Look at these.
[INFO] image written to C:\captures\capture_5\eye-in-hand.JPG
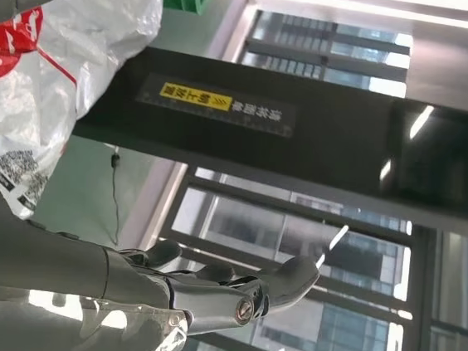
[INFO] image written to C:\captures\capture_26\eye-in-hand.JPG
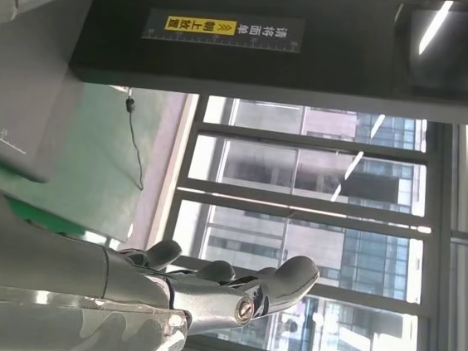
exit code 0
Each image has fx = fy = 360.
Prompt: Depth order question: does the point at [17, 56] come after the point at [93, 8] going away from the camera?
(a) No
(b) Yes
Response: a

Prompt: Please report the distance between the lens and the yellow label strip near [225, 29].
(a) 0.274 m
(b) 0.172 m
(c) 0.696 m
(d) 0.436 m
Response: d

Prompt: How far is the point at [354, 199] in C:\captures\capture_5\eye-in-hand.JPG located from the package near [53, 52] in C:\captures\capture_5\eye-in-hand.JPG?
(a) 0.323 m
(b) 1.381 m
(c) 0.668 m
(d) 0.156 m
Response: a

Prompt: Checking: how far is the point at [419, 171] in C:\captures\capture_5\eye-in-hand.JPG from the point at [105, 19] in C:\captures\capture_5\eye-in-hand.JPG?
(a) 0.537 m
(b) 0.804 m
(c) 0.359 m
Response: c

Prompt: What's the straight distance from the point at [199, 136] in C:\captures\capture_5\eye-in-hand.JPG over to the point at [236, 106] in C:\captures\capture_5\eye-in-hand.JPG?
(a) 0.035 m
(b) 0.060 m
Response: b

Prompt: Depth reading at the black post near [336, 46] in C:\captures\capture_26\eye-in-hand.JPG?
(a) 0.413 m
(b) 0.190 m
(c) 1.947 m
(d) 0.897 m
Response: a

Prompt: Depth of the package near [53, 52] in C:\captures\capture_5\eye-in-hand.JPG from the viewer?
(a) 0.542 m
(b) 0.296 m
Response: b

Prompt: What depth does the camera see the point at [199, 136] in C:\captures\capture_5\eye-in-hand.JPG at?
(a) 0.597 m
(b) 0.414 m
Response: b

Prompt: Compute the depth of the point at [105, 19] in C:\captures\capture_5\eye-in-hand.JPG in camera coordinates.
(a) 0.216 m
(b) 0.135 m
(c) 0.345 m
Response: c

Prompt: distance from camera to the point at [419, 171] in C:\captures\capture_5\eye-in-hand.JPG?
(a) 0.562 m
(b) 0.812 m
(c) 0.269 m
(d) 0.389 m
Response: d

